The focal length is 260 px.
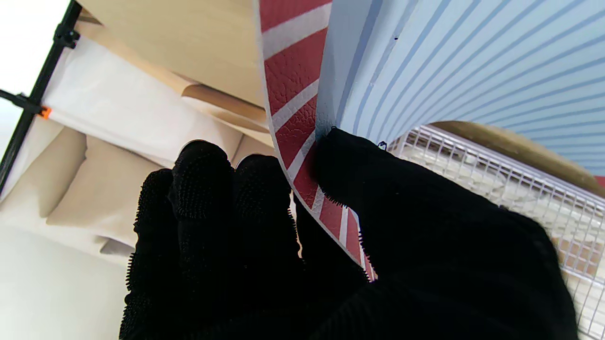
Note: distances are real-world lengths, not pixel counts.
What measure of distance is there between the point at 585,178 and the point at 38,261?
0.847m

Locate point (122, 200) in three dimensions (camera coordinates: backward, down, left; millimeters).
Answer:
(-504, 58, 337)

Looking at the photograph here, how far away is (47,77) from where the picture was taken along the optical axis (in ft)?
1.580

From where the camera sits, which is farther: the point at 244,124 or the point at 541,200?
the point at 244,124

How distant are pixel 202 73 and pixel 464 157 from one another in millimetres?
412

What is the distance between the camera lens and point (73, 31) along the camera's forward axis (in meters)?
0.486

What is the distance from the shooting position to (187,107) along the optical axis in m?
0.534

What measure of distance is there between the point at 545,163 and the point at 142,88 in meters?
0.644

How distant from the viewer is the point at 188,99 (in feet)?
1.727

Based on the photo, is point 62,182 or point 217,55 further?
point 62,182

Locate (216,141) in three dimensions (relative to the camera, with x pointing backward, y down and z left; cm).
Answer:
(-53.8, -6.1, 16.2)

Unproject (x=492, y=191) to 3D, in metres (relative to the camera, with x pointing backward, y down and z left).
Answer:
(-0.271, 0.022, -0.209)

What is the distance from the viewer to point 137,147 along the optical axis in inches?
20.11

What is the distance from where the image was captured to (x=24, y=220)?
0.473 m

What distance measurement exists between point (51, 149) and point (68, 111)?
0.079 m

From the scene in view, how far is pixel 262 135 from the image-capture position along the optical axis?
1.758 ft

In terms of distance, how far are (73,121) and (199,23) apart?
39.1cm

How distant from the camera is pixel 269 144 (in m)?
0.551

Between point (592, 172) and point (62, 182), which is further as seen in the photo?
point (62, 182)

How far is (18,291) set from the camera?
1.553 feet

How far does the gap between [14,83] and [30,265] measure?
342mm
